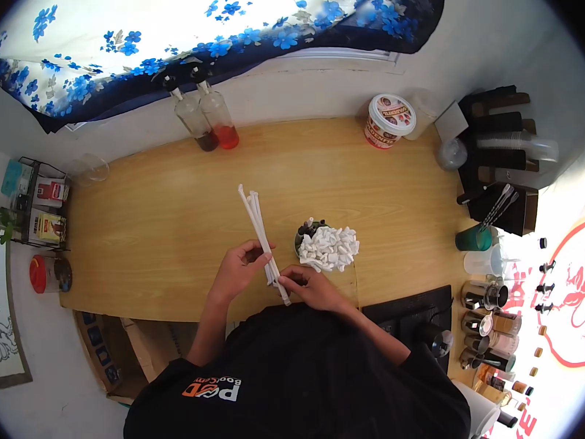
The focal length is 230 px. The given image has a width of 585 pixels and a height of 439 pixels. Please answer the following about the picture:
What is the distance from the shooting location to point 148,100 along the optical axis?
15.20 inches

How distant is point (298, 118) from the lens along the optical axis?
64.6cm

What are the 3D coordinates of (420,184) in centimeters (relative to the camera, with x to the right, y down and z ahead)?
(39.7, -11.1, 60.9)

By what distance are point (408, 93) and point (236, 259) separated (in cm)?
62.3

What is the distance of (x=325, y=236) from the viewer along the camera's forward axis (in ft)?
1.056

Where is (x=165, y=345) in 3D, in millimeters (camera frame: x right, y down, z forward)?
(-493, 484, 669)

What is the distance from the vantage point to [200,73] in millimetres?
349

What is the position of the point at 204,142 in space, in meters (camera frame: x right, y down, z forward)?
(-0.249, -0.223, 0.582)

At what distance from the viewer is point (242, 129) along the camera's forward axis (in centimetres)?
64.8

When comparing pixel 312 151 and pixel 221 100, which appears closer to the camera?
pixel 221 100

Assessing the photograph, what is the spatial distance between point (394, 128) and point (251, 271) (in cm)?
48.4

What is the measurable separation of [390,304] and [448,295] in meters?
0.203

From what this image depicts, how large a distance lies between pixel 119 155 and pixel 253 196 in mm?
542

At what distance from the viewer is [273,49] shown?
33.2 centimetres

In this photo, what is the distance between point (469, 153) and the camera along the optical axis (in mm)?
531

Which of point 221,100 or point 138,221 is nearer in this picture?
point 221,100

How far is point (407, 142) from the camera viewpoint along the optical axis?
62.9cm

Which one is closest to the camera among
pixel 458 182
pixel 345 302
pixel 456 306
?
pixel 345 302

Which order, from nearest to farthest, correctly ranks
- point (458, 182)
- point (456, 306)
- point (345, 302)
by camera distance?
point (345, 302) < point (456, 306) < point (458, 182)

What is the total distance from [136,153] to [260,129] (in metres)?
0.447

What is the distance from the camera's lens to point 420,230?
56.6cm

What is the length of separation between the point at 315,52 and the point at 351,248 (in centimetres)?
39.3
